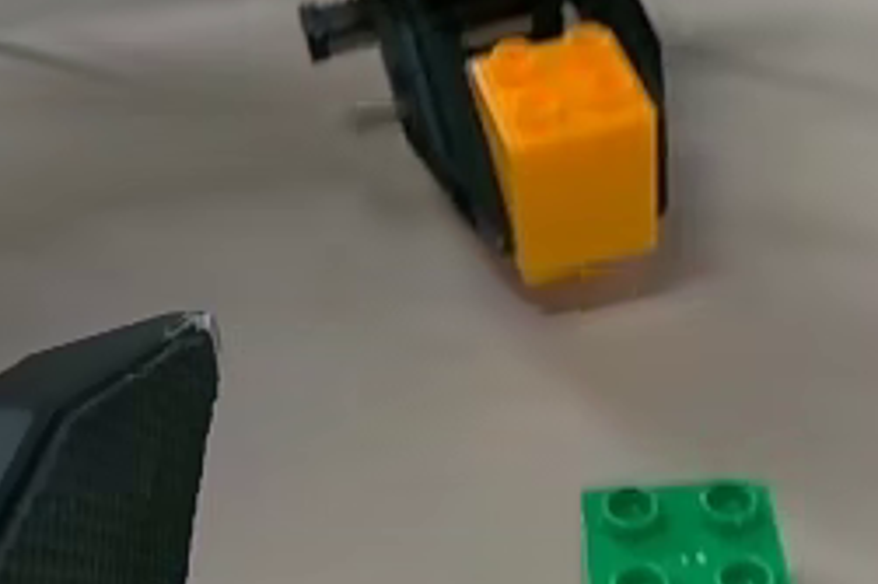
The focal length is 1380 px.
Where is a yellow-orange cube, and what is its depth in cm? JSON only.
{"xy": [568, 117], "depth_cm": 28.5}
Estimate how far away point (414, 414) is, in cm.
30.0
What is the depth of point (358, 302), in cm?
32.8
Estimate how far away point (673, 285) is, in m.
0.330
